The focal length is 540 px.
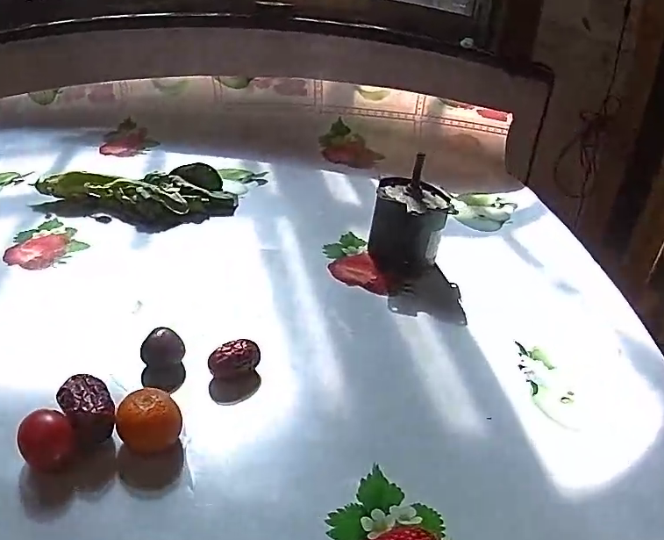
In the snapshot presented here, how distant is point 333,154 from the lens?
0.644 metres

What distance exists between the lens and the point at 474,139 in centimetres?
66.2

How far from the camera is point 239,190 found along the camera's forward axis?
524 mm

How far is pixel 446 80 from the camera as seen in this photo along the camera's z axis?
126.7 centimetres

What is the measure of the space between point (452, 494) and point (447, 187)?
42.5 centimetres

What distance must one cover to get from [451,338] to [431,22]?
3.835 feet

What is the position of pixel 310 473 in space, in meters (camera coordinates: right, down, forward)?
(-0.009, 0.098, 0.248)

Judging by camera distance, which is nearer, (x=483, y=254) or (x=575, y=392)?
(x=575, y=392)

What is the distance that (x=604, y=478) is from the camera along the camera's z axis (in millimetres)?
267

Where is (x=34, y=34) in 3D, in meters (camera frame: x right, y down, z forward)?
(-0.698, -0.654, 1.134)

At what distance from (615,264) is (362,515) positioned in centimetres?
132.1

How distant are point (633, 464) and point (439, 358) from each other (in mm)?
142

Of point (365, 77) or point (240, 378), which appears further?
point (365, 77)

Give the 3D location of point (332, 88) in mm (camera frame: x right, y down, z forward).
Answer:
(6, -228, 647)

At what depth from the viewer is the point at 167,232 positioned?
0.438 meters

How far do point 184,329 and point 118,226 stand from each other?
0.162m

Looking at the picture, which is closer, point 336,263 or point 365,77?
point 336,263

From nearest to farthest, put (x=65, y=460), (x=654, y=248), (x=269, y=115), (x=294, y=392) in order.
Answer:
(x=65, y=460) → (x=294, y=392) → (x=269, y=115) → (x=654, y=248)

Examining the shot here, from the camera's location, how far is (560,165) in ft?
4.524

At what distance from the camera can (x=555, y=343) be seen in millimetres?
369

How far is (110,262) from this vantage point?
1.275 feet

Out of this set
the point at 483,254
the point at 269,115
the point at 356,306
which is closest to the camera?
the point at 356,306

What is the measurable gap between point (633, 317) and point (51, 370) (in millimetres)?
392
